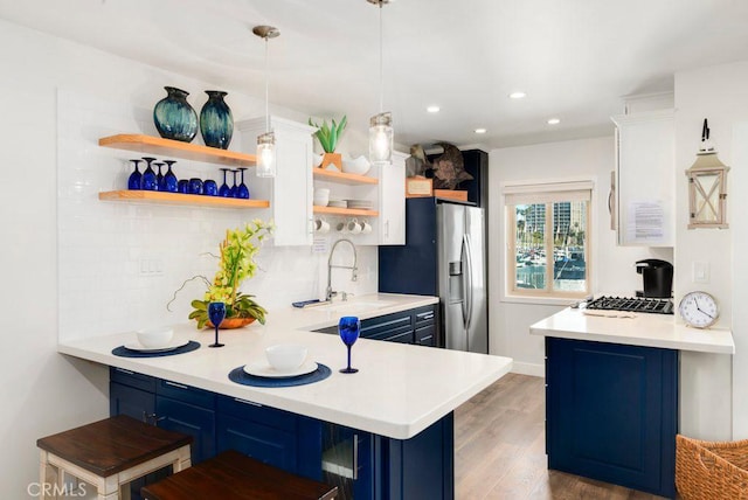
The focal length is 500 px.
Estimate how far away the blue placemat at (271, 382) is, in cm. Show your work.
Endpoints: (228, 377), (331, 373)
Real size ≈ 36.9 cm
Apparent size = √((331 - 228)² + (377 - 373)²) = 103 px
Distance from the camera = focal length × real size / apparent size = 500 × 36.9 / 103 = 179.1 cm
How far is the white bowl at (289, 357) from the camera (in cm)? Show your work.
Endpoints: (266, 357), (306, 357)
Real size ≈ 14.6 cm
Apparent size = 306 - 266 = 40 px
Distance from the camera = focal length × real size / apparent size = 500 × 14.6 / 40 = 182.5 cm
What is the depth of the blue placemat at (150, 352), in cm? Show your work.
Endpoints: (111, 353), (200, 346)
Real size ≈ 40.2 cm
Apparent size = √((200 - 111)² + (353 - 346)²) = 89 px
Distance from the camera = focal length × real size / apparent size = 500 × 40.2 / 89 = 225.8 cm
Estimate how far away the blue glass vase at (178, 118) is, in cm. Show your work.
Endpoints: (174, 87), (175, 140)
Real size ≈ 30.2 cm
Apparent size = √((175 - 174)² + (140 - 87)²) = 53 px
Distance from the camera = focal length × real size / apparent size = 500 × 30.2 / 53 = 284.9 cm
